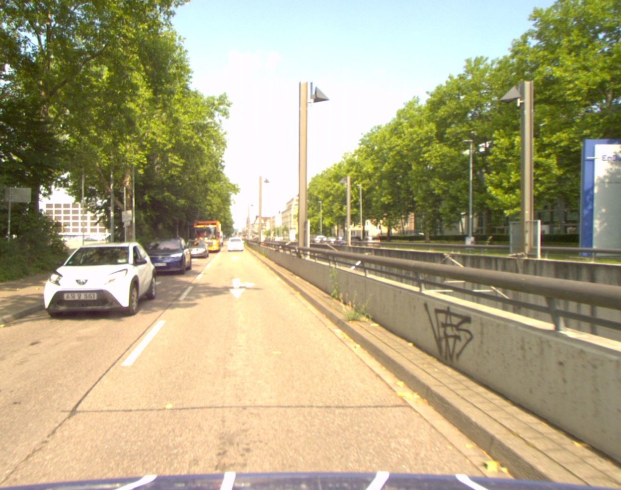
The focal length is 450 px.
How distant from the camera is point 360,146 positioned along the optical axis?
246 feet

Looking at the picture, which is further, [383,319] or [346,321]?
[346,321]

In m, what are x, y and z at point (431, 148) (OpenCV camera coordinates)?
(10.57, -8.91, 44.52)

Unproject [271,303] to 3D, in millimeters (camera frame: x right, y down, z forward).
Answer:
(-1096, 1484, 11451)

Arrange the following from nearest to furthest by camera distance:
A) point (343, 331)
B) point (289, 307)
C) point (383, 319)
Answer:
point (383, 319) → point (343, 331) → point (289, 307)

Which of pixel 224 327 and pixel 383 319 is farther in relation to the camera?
pixel 224 327

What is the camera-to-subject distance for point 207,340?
280 inches

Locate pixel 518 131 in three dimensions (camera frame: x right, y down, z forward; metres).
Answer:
(13.84, -7.88, 34.51)

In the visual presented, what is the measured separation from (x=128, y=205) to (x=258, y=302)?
94.5ft

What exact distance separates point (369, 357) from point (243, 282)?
11.8m

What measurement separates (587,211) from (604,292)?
3445 cm

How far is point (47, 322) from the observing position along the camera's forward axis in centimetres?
801

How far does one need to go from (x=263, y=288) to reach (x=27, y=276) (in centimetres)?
867

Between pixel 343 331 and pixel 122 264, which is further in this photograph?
pixel 122 264

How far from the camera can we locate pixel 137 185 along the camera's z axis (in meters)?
38.5

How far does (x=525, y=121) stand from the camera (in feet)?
115

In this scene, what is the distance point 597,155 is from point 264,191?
22.6 meters

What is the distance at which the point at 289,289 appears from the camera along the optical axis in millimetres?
13767

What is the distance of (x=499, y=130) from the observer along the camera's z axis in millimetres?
41311

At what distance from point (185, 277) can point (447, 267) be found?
1228 cm

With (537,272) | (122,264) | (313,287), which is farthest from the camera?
(537,272)

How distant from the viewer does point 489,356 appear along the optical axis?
13.5 feet

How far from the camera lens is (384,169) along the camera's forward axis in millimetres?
62774
